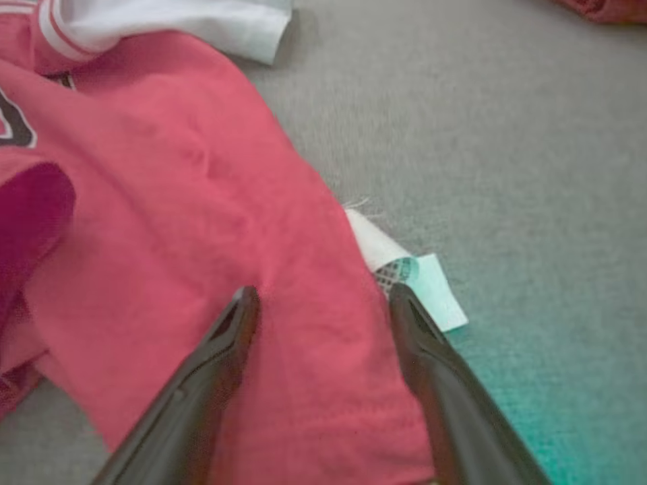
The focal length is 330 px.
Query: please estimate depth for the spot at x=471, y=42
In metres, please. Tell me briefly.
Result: 0.174m from the camera.
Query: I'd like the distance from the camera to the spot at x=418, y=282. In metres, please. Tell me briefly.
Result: 0.100m from the camera.
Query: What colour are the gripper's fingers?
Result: Dark grey or black
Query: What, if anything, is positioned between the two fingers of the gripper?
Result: A section of red fabric lies between the two gripper fingers.
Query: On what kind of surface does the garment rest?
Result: The garment rests on a grey, fabric-like surface.
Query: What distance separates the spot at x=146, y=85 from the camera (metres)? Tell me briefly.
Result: The spot at x=146, y=85 sits about 0.168m away.
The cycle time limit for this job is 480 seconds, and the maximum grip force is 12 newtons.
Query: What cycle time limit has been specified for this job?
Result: The specified cycle time limit is 480 seconds.
